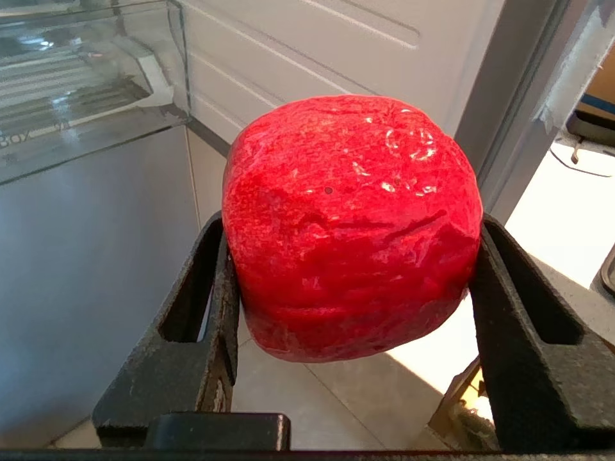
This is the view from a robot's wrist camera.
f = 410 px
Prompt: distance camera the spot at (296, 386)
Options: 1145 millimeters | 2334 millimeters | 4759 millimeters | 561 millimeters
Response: 1145 millimeters

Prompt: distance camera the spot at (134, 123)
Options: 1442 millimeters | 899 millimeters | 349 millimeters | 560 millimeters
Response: 560 millimeters

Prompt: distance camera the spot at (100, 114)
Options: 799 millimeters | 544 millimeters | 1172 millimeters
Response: 544 millimeters

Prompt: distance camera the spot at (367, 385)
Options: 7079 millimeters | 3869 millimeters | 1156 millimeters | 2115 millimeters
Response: 1156 millimeters

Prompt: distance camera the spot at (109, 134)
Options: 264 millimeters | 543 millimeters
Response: 543 millimeters

